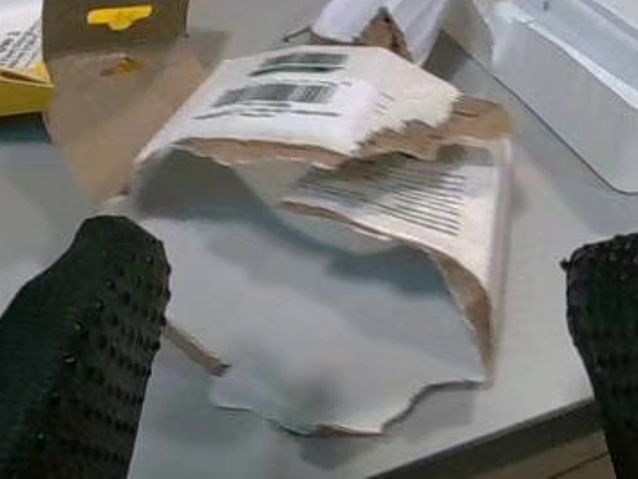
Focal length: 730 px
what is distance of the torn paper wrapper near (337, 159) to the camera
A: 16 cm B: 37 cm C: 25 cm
A
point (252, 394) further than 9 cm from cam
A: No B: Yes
B
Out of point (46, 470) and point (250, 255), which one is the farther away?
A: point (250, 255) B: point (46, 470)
A
